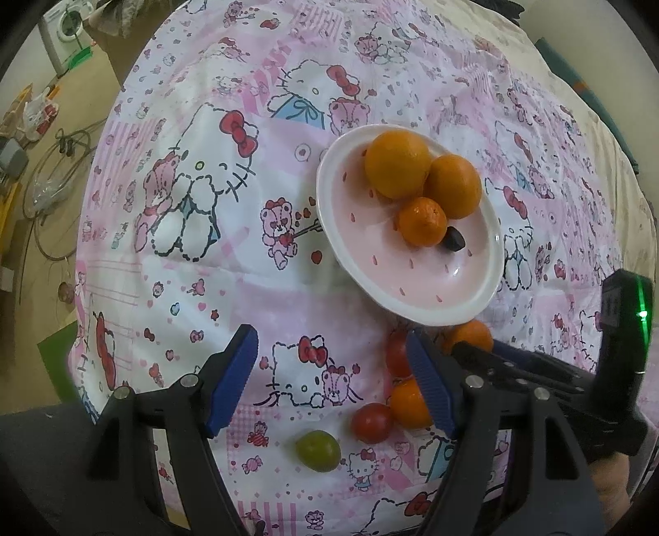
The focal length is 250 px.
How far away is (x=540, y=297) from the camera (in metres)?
0.246

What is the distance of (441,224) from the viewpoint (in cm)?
19.4

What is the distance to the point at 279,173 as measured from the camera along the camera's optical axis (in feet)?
0.635

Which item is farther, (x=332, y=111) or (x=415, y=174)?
(x=332, y=111)

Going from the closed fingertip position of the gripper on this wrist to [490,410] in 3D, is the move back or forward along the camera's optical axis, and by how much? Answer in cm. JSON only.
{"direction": "back", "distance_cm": 7.6}

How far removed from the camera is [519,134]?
0.313 meters

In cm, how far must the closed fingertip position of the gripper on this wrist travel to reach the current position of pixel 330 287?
6.0

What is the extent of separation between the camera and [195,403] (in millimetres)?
63

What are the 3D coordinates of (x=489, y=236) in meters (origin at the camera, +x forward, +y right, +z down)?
(0.229, 0.166, -0.029)

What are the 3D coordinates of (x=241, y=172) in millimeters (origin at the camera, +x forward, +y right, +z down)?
(175, -68, -70)

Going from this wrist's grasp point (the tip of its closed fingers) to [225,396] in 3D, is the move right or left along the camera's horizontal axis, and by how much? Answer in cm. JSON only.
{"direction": "left", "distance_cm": 3.6}

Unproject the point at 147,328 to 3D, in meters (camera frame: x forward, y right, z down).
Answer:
(0.132, -0.121, 0.042)

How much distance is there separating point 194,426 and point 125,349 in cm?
12.8

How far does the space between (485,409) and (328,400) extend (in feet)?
0.423

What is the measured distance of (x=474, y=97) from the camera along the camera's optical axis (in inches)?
12.47

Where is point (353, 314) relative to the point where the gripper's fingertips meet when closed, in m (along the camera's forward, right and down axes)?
(0.057, 0.017, 0.002)

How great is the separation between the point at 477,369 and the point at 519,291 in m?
0.146

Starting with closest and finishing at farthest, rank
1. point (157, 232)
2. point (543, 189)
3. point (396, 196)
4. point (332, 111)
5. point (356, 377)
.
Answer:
point (157, 232) → point (356, 377) → point (396, 196) → point (332, 111) → point (543, 189)

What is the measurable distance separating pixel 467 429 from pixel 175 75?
1.228 ft

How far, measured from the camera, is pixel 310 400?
0.158 metres

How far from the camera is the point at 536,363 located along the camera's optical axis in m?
0.147

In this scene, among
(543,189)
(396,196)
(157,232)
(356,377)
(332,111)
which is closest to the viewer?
(157,232)

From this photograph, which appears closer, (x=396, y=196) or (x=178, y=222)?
(x=178, y=222)

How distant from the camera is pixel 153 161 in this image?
6.44 inches

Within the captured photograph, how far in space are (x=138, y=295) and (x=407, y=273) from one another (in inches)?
8.26

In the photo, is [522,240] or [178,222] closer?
[178,222]

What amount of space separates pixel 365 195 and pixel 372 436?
0.195m
